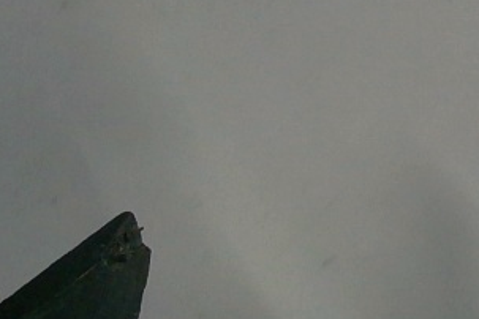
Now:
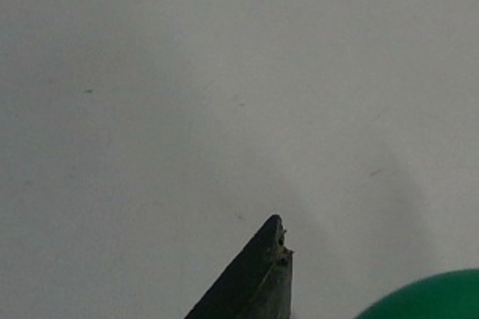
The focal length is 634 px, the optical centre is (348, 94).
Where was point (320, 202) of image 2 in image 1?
[276, 299]
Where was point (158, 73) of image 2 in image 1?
[119, 180]
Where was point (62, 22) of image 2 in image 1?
[25, 136]
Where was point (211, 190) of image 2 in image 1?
[171, 295]
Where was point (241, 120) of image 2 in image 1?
[198, 222]
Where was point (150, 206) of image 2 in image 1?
hidden
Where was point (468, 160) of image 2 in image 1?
[417, 244]
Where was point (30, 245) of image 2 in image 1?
out of view
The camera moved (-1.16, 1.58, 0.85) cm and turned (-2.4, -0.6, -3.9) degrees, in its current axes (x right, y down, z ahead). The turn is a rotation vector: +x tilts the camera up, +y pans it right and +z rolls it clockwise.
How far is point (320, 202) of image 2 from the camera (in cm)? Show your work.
Match in image 1: (276, 299)
Lens distortion: small
With the camera's turn undone = (276, 299) rotated by (2.4, 0.6, 3.9) degrees = (271, 265)
Shift in y = 265 - 202 = 63 px
Pixels from centre = 265 - 94 = 171 px
Depth = (focal length * move down - pixels from centre * move ahead) / shift = (634 * 1.58 - 171 * 0.85) / 63 = (1001.72 - 145.35) / 63 = 856.37 / 63 = 13.6 cm
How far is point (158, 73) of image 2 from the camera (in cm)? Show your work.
Match in image 1: (119, 180)
Lens distortion: small
With the camera's turn undone = (119, 180) rotated by (2.4, 0.6, 3.9) degrees = (123, 137)
Shift in y = 137 - 73 = 64 px
Pixels from centre = 137 - 94 = 43 px
Depth = (focal length * move down - pixels from centre * move ahead) / shift = (634 * 1.58 - 43 * 0.85) / 64 = (1001.72 - 36.55) / 64 = 965.17 / 64 = 15.1 cm
